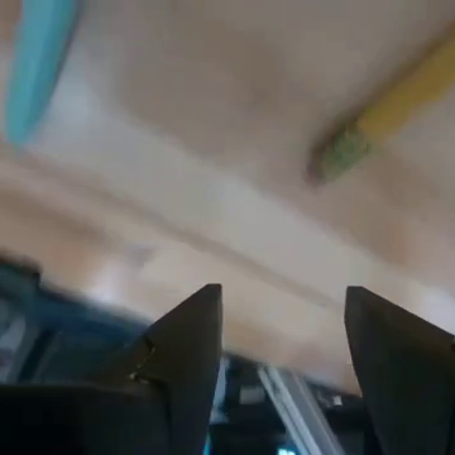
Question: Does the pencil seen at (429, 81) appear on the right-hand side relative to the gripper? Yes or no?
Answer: Yes.

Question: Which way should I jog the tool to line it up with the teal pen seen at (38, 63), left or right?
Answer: Left.

